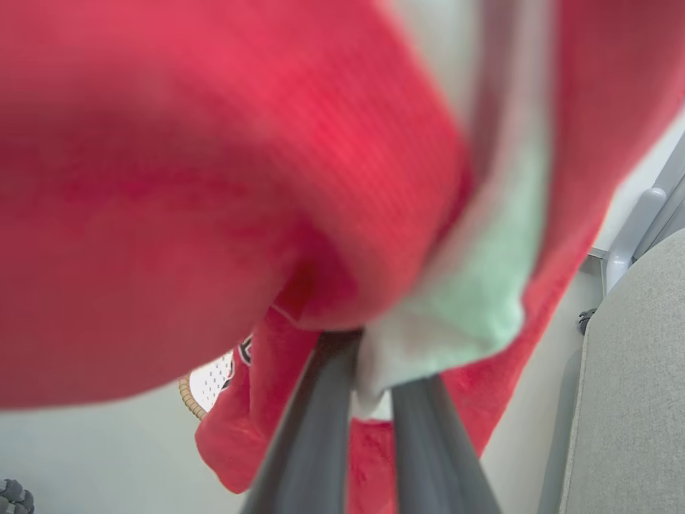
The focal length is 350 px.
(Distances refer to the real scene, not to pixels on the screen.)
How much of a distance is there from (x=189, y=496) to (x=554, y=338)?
0.64 m

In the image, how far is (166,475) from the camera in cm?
47.5

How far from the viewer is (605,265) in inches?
26.36

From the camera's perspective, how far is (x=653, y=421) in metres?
0.26

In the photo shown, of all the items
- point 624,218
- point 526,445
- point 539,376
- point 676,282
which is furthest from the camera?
point 624,218

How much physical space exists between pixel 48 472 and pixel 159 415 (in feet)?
0.50

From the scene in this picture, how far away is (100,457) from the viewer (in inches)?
19.39

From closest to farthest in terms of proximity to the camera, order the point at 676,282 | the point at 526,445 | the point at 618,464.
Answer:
1. the point at 618,464
2. the point at 676,282
3. the point at 526,445

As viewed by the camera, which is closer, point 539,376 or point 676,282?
point 676,282

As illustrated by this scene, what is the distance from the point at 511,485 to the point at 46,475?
63.3cm

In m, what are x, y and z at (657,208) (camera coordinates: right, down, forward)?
(0.574, -0.088, 0.598)

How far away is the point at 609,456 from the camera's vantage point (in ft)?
0.95

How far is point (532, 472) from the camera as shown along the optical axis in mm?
462

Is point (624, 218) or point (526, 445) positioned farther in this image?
point (624, 218)

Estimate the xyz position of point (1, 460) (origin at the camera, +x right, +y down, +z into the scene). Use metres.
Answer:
(-0.483, 0.288, 0.487)

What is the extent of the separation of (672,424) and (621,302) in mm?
210

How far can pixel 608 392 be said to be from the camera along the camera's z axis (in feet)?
1.13

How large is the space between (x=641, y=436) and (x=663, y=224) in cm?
54.0

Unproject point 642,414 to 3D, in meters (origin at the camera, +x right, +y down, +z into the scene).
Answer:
(0.248, 0.131, 0.271)

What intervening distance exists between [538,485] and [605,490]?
0.715ft

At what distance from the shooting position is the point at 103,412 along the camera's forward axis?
0.53m

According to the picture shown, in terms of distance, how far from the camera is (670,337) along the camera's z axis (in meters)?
0.29
